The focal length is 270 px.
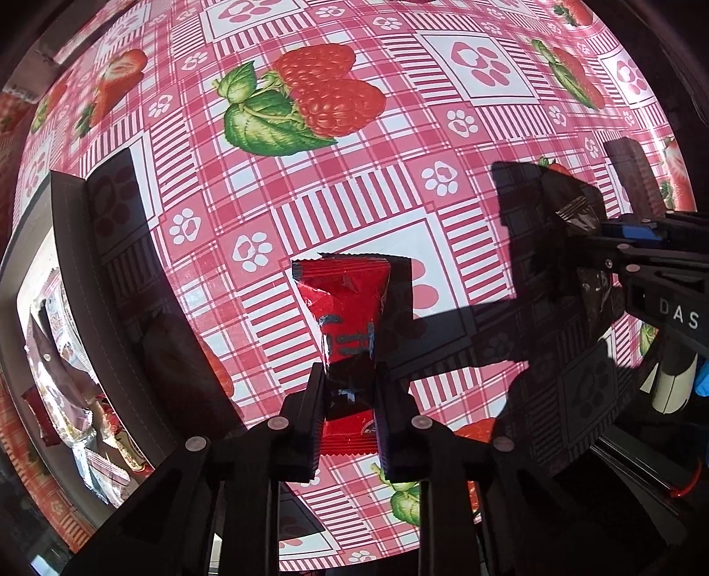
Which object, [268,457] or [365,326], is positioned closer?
[268,457]

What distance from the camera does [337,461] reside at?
11.8 centimetres

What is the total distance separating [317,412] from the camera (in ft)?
0.29

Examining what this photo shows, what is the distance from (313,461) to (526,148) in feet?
0.56

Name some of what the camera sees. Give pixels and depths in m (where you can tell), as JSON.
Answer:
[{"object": "red snack packet", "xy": [350, 310], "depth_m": 0.099}, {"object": "dark-rimmed box", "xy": [67, 266]}, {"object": "strawberry-print tablecloth", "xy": [355, 186], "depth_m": 0.106}]

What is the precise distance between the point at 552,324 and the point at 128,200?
0.765 feet

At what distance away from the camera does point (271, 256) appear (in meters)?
0.11

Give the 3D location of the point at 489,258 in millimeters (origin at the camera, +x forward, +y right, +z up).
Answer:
(111, 64, 19)

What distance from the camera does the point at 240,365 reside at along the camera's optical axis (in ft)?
0.36

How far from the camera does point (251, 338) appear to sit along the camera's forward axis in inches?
4.33

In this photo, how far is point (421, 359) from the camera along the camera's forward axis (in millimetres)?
115

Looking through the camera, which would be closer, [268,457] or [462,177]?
[268,457]

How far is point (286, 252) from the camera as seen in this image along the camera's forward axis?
107 millimetres

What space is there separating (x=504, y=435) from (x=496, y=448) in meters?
0.08

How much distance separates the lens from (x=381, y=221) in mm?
108

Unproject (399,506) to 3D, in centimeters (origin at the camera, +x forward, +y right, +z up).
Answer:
(12.3, 3.0, -11.9)

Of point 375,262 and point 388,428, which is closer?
point 388,428

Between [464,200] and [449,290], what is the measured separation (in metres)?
0.04
